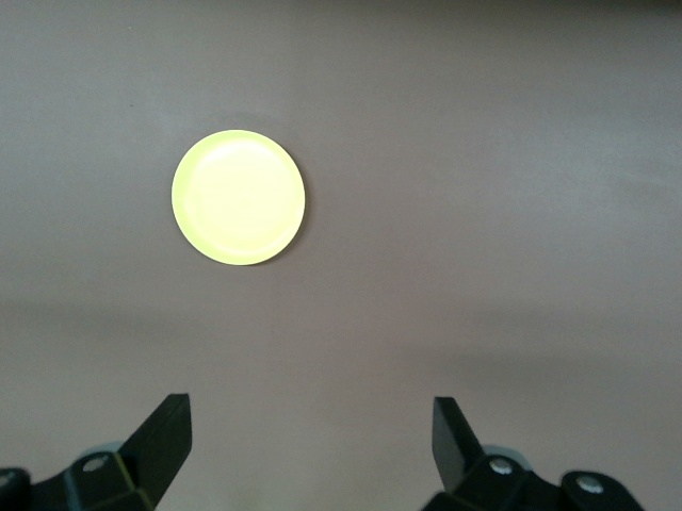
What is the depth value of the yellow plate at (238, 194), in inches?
22.9 inches
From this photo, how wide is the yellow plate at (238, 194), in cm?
18.4 centimetres
